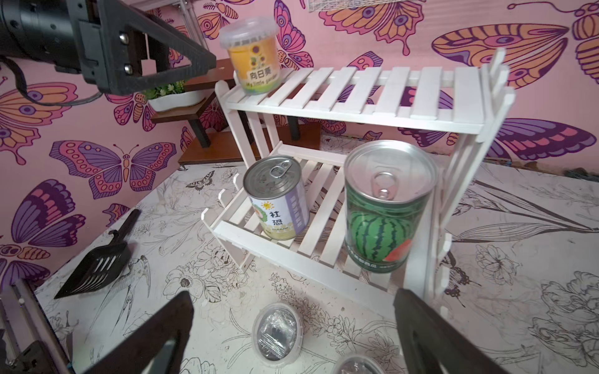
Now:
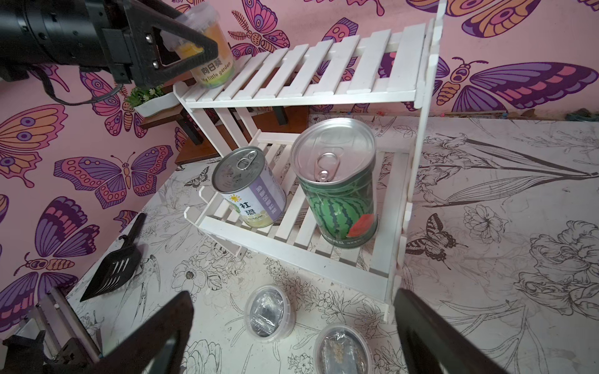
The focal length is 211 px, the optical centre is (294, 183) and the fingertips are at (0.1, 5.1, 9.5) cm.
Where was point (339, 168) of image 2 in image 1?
[398, 188]
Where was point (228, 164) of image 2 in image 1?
[261, 170]
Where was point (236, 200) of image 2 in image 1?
[267, 208]
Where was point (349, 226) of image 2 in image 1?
[390, 249]
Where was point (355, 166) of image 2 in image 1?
[416, 189]
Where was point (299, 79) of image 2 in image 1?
[355, 98]
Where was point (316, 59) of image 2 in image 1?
[369, 82]
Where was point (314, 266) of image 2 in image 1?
[343, 286]
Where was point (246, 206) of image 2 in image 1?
[276, 215]
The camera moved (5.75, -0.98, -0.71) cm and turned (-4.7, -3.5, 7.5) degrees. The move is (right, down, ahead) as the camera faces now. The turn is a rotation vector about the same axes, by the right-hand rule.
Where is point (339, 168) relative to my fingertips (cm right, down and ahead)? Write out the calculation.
Match in image 1: (398, 188)
Lens distortion: small
Corrected for the turn = (398, 188) rotated by (4.7, 3.5, -7.5) degrees = (414, 156)
Parallax in x = 414 - 339 = 75 px
Pixels from centre = 414 - 294 = 120 px
Depth = (focal length × move right - pixels from centre × move ahead) / parallax = (211 × 5.75 - 120 × (-0.71)) / 75 = (1213.25 - (-85.2)) / 75 = 1298.45 / 75 = 17.3 cm
Right of the camera = (x - centre x) × depth / focal length = (339 - 294) × 17.3 / 211 = 3.7 cm
Down from the camera = (y - centre y) × depth / focal length = (168 - 183) × 17.3 / 211 = -1.2 cm
Offset = (right, down, depth) - fingertips = (3.7, -1.2, 17.3) - (0.1, 5.1, 9.5) = (3.6, -6.3, 7.8) cm
If I closed now, would that point be between the fingertips? no
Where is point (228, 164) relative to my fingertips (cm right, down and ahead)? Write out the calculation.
Match in image 1: (261, 170)
Lens distortion: small
Corrected for the turn = (261, 170) rotated by (4.7, 3.5, -7.5) degrees = (271, 156)
Parallax in x = 271 - 228 = 43 px
Pixels from centre = 271 - 294 = -23 px
Depth = (focal length × move right - pixels from centre × move ahead) / parallax = (211 × 5.75 - (-23) × (-0.71)) / 43 = (1213.25 - 16.33) / 43 = 1196.92 / 43 = 27.8 cm
Right of the camera ≈ -8.6 cm
Down from the camera ≈ -2.3 cm
Offset = (right, down, depth) - fingertips = (-8.6, -2.3, 27.8) - (0.1, 5.1, 9.5) = (-8.7, -7.4, 18.3) cm
If I closed now, would that point be between the fingertips? no
